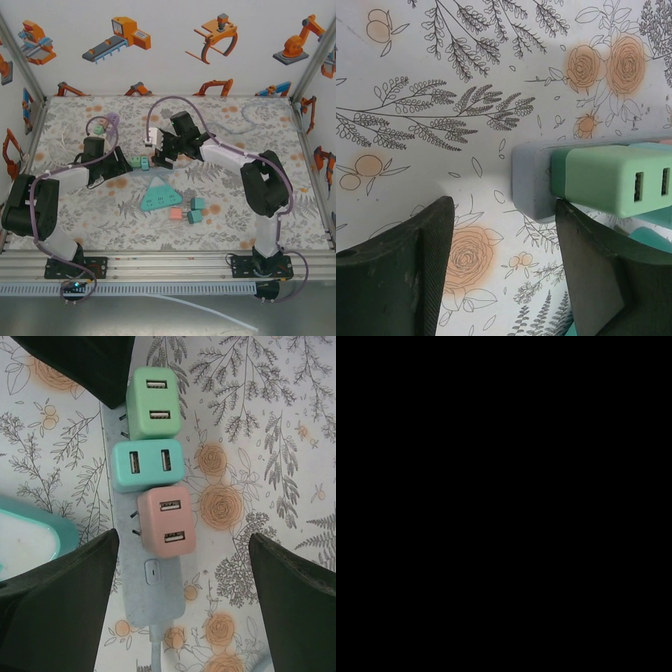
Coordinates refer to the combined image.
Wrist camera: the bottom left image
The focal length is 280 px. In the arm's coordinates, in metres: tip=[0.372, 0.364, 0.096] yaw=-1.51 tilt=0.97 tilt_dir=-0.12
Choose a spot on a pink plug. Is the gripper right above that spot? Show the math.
Pink plug: at (165, 521)
Where the gripper would land: (177, 536)
Gap right in the picture ≈ -0.007 m
Gap up in the picture ≈ 0.009 m
Picture right, in the arm's axes = (cos(yaw), sin(yaw)) = (cos(-1.51), sin(-1.51)) = (0.061, -0.998)
Picture up, in the arm's axes = (-sin(yaw), cos(yaw)) = (0.998, 0.061)
Move = gap right · picture right + gap up · picture up = -0.007 · (0.061, -0.998) + 0.009 · (0.998, 0.061) = (0.009, 0.008) m
Target = tip + move = (0.372, 0.364) + (0.009, 0.008) = (0.381, 0.372) m
Distance to move = √(0.009² + 0.008²) = 0.012 m
Lined up (within 0.02 m)? 0.012 < 0.02, so yes
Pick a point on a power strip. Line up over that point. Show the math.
Power strip: at (144, 598)
Where the gripper would land: (177, 536)
Gap right in the picture ≈ -0.014 m
Gap up in the picture ≈ -0.045 m
Picture right, in the arm's axes = (cos(yaw), sin(yaw)) = (cos(-1.51), sin(-1.51)) = (0.061, -0.998)
Picture up, in the arm's axes = (-sin(yaw), cos(yaw)) = (0.998, 0.061)
Move = gap right · picture right + gap up · picture up = -0.014 · (0.061, -0.998) + (-0.045) · (0.998, 0.061) = (-0.046, 0.011) m
Target = tip + move = (0.372, 0.364) + (-0.046, 0.011) = (0.326, 0.375) m
Distance to move = √((-0.046)² + 0.011²) = 0.047 m
Already lined up (within 0.02 m)? 0.047 ≥ 0.02, so no
